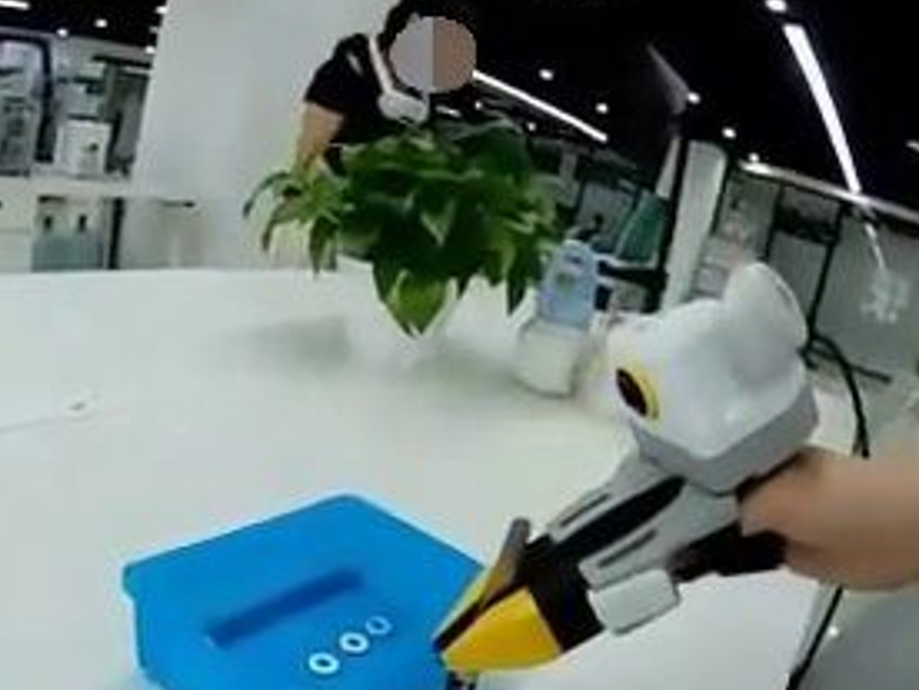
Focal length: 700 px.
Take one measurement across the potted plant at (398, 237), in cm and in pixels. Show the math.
Actual size ≈ 32.1 cm
Opposite edges: (311, 259), (550, 199)
Apparent size = √((550 - 311)² + (259 - 199)²) = 246 px
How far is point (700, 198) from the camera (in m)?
5.75
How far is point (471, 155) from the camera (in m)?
0.86
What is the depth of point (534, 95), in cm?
497.9
